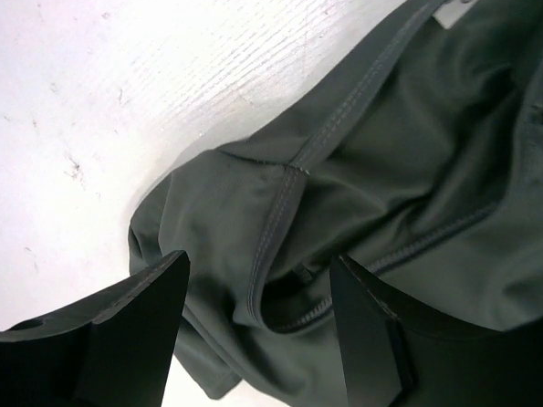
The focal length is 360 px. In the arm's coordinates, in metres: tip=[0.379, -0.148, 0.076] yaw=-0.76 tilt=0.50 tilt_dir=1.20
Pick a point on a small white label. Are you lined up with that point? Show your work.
Small white label: pixel (444, 15)
Going straight down, the gripper lands at: (273, 225)
Error right in the image ≈ 0.067 m
Error up in the image ≈ 0.094 m
Image right, in the arm's axes = (cos(yaw), sin(yaw)) = (cos(-0.76), sin(-0.76)) = (0.725, -0.689)
Image up, in the arm's axes = (-sin(yaw), cos(yaw)) = (0.689, 0.725)
Move = error right · image right + error up · image up = 0.067 · (0.725, -0.689) + 0.094 · (0.689, 0.725) = (0.113, 0.022) m
New position = tip + move = (0.379, -0.148) + (0.113, 0.022) = (0.492, -0.126) m
Distance to move = √(0.113² + 0.022²) = 0.115 m
Lined up (within 0.02 m)? 0.115 ≥ 0.02, so no
